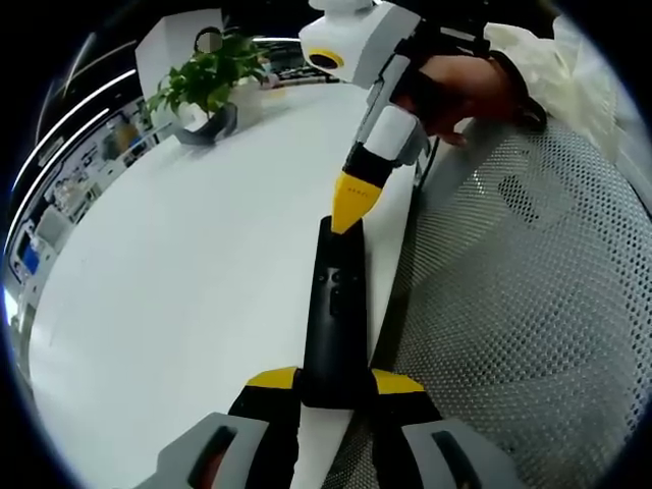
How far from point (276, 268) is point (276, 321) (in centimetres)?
4.6

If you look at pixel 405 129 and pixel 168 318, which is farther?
pixel 168 318

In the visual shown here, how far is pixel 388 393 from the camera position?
7.7 cm

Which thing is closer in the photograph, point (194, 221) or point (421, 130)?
point (421, 130)

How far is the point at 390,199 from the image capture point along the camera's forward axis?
21.8cm

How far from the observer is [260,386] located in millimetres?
80

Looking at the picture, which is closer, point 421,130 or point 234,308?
point 421,130

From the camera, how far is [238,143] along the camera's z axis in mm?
373

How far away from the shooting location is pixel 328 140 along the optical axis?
1.081ft

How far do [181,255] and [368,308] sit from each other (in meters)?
0.197

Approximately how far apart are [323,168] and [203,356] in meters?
0.250

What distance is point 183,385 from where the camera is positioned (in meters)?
0.110

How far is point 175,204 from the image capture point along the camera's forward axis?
253 mm

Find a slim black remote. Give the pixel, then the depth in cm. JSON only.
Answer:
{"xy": [336, 306], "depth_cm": 12.9}

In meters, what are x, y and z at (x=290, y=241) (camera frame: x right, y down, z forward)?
(-0.041, -0.017, 0.187)

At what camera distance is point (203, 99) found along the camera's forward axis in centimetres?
35.5

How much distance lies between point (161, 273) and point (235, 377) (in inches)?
5.84

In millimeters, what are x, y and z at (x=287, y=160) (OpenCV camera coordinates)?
(-74, -150, 289)

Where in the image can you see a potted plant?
(204,87)

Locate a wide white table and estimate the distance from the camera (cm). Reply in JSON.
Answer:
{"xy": [183, 265], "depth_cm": 17.9}
